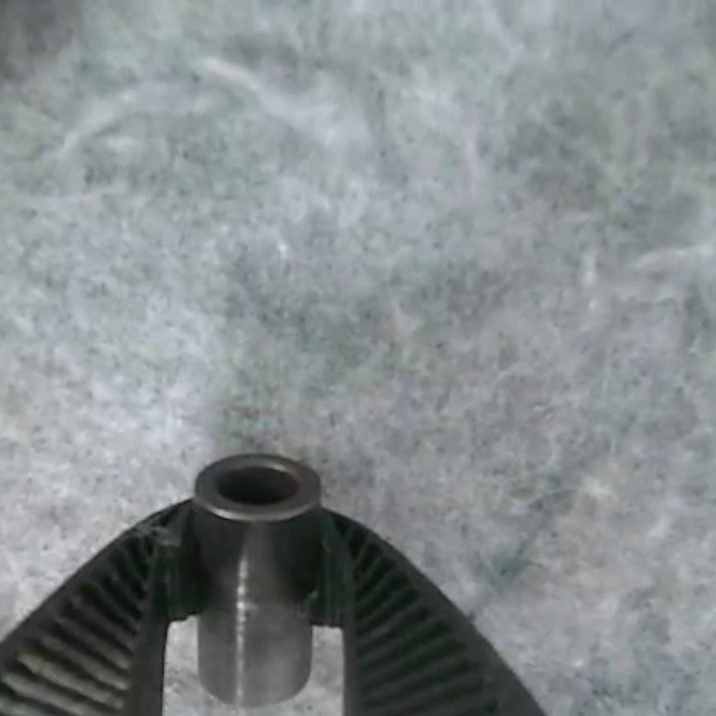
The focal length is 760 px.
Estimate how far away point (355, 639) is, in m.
0.098
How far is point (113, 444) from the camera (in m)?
0.130
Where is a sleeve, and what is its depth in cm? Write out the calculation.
Location: (254, 600)
Opposite edges: (261, 455), (261, 705)
Span in the image = 705 - 455 = 250 px
Physical span: about 3.9 cm
Distance from the camera = focal length * physical span / span in the image = 760 * 3.9 / 250 = 11.9 cm
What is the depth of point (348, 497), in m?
0.133
